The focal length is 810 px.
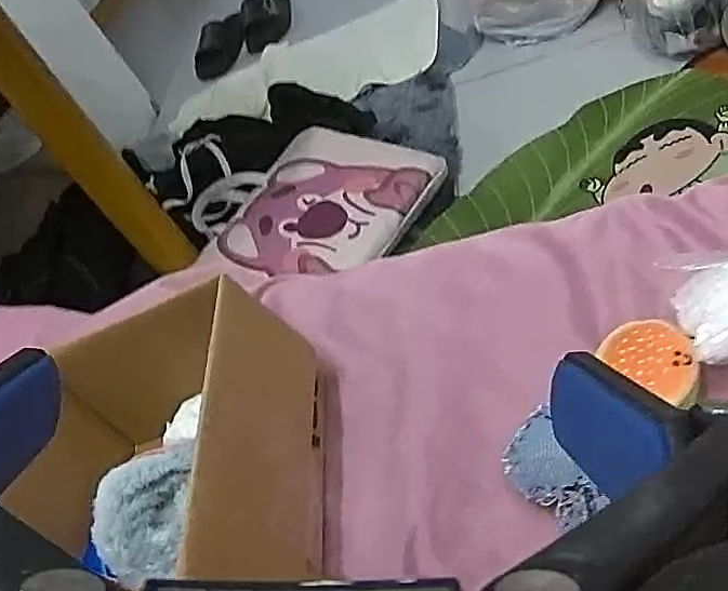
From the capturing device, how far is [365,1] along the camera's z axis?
1723 millimetres

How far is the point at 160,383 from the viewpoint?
1.490 feet

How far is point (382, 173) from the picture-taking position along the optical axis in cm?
117.9

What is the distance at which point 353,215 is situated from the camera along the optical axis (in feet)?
3.707

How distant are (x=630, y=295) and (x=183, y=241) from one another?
932mm

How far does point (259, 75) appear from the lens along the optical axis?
5.480 feet

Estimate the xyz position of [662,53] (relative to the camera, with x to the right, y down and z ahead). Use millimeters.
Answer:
(473, -363, 1162)

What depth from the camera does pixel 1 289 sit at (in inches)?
52.40

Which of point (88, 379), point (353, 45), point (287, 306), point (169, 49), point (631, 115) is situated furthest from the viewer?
point (169, 49)

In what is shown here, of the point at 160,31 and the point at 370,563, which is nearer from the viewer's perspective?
the point at 370,563

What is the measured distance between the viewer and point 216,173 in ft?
4.292

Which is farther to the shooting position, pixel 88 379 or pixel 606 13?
pixel 606 13

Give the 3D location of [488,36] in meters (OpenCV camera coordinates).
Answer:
(0.227, -0.456, 1.377)

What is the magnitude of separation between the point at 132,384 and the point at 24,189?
1.257 m

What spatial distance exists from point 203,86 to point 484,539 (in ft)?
5.446

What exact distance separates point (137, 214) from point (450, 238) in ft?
1.480

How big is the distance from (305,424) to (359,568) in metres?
0.077

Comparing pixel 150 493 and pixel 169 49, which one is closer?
pixel 150 493

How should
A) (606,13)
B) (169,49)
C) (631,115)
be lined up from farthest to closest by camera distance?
(169,49), (606,13), (631,115)

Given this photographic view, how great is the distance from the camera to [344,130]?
134.8 centimetres

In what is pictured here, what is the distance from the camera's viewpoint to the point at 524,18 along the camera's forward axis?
1.304 m

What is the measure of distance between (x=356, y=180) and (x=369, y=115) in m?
0.283

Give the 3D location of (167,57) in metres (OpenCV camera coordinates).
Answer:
(-0.536, -0.642, 2.087)
